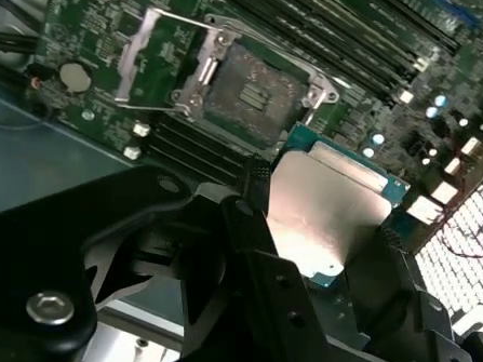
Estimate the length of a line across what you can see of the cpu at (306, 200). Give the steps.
Real size: about 4.0 cm
Opposite edges: (270, 179), (367, 236)
Size in the image = sqrt((367 - 270)^2 + (236 - 179)^2) = 113 px
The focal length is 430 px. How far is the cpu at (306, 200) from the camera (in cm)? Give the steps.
Distance from the camera = focal length * real size / size in the image = 430 * 4.0 / 113 = 15.2 cm
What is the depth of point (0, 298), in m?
0.061
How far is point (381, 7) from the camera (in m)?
0.270
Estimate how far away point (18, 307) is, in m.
0.061
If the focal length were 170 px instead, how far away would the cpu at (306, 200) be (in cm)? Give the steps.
Distance from the camera = focal length * real size / size in the image = 170 * 4.0 / 113 = 6.0 cm
